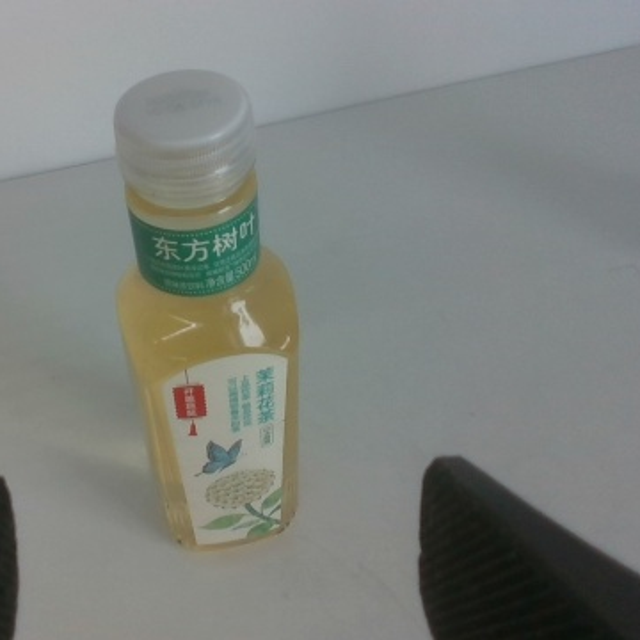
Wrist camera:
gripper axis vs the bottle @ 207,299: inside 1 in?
yes
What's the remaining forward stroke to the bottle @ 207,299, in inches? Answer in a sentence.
To be level with the bottle @ 207,299, the gripper must still advance 5.0 in.
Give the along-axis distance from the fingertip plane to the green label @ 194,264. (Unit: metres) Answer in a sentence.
Counting only the direction the gripper points, the green label @ 194,264 is ahead of the jaw tips by 0.122 m.
